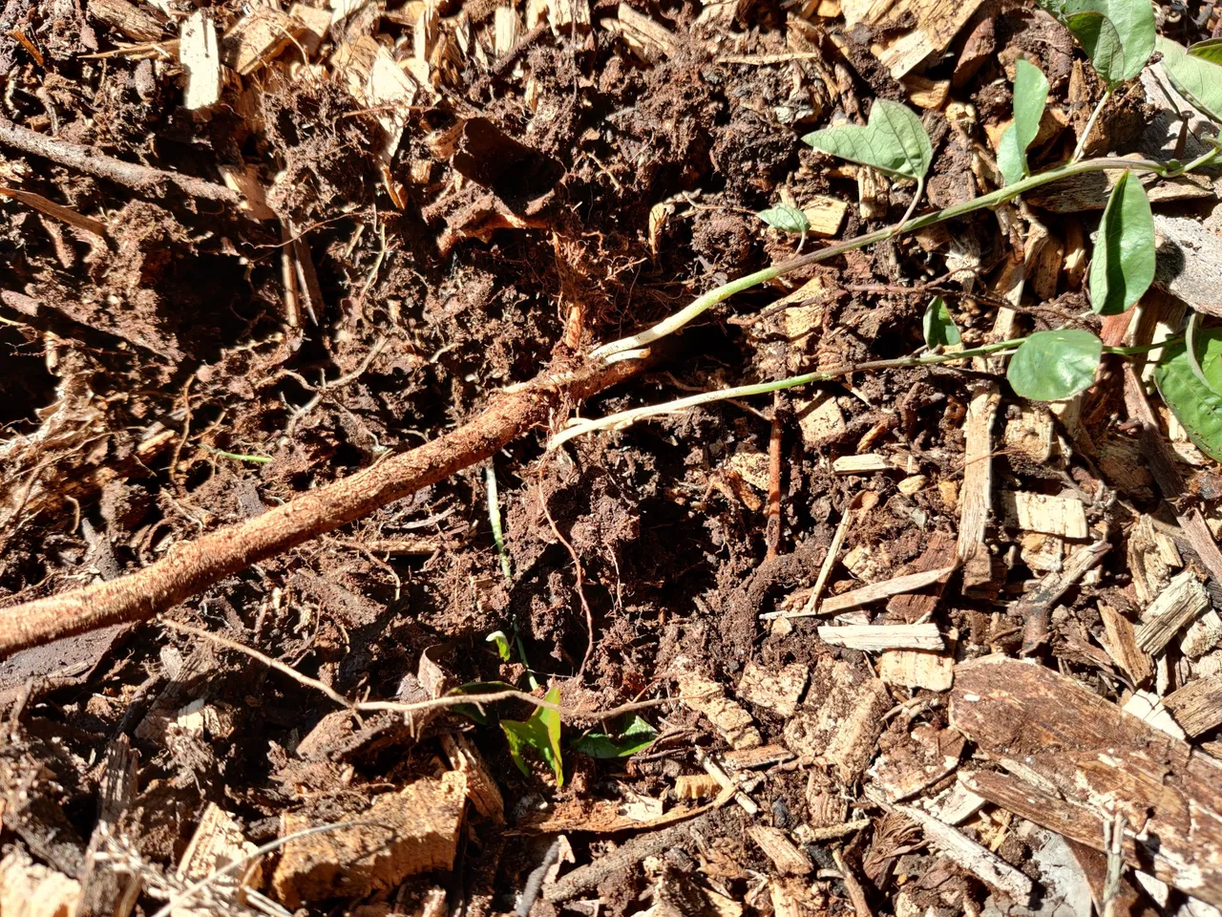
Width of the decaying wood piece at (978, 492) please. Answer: 0.4 inches.
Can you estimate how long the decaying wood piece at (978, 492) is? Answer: 3.0 inches.
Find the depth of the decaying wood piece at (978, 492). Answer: 12.1 inches.
